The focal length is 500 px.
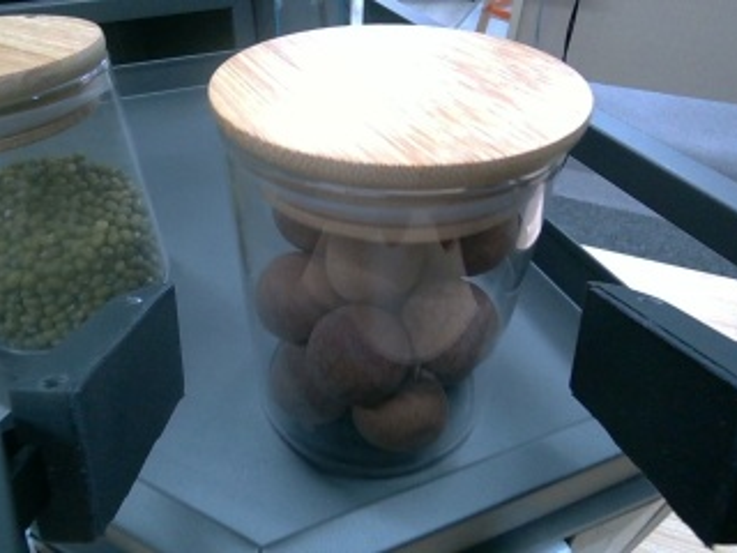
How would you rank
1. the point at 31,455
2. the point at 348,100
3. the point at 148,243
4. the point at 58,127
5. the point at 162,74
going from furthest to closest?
the point at 162,74 → the point at 148,243 → the point at 58,127 → the point at 348,100 → the point at 31,455

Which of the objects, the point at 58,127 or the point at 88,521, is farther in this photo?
the point at 58,127

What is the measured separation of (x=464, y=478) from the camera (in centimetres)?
10.7

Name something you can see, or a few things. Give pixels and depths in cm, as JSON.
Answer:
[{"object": "green jar", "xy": [21, 217], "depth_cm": 11.6}, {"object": "nut jar", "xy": [399, 243], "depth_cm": 7.7}]

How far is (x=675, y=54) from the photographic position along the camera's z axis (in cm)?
126.8

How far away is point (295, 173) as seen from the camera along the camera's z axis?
0.231 feet

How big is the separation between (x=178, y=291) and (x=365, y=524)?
0.346 ft

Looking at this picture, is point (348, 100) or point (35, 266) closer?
point (348, 100)

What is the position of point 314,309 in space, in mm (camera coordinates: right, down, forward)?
(-10, 6, 91)

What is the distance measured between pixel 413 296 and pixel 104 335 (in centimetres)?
4.9

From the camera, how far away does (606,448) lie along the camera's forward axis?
0.10 m

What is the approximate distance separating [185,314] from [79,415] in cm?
10.3

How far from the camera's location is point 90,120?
0.379ft

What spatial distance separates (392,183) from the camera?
6.8 cm

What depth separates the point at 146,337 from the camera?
3.15 inches

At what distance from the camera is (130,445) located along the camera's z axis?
7.5cm

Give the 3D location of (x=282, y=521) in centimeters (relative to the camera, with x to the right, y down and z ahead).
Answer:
(-2.0, 5.7, 11.5)

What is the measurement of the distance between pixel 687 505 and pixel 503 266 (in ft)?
0.14
